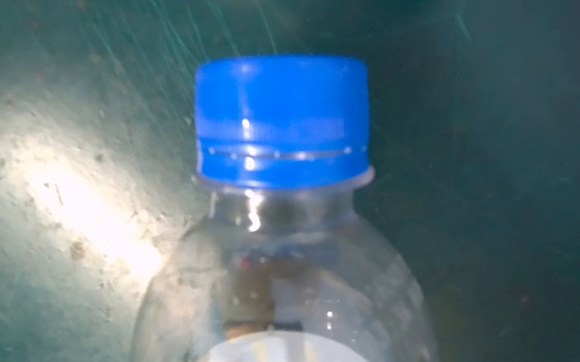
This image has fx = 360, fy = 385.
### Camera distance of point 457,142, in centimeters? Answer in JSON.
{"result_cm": 9.6}

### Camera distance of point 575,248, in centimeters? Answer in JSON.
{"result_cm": 10.2}

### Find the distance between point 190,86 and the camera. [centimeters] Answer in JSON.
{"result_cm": 9.2}

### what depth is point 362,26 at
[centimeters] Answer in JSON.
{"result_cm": 9.0}

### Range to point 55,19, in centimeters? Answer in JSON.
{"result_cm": 8.9}

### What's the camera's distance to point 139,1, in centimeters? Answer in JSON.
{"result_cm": 8.8}

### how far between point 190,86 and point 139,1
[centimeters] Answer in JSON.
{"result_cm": 2.2}

